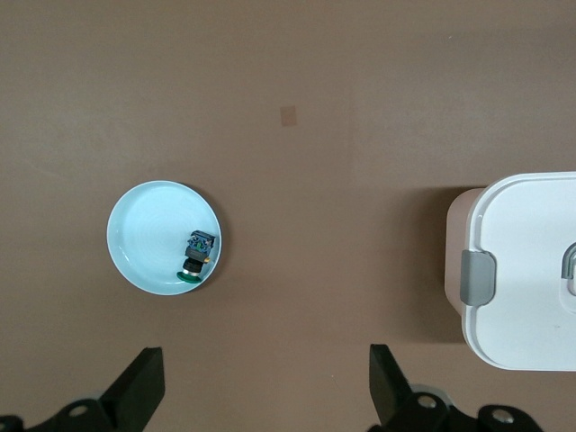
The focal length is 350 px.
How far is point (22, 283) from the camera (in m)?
0.59
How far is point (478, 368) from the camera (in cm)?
57.8
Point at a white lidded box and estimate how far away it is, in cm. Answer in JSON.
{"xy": [531, 269], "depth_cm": 40.0}
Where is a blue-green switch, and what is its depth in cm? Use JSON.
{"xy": [196, 256], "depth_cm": 54.1}
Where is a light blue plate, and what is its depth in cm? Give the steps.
Pixel: (148, 233)
Endpoints: (106, 238), (221, 238)
Size in the image = 221 − 106 = 115 px
Real size ≈ 18.6 cm
Depth = focal length × real size ÷ size in the image = 350 × 18.6 ÷ 115 = 56.6 cm
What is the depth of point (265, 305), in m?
0.58
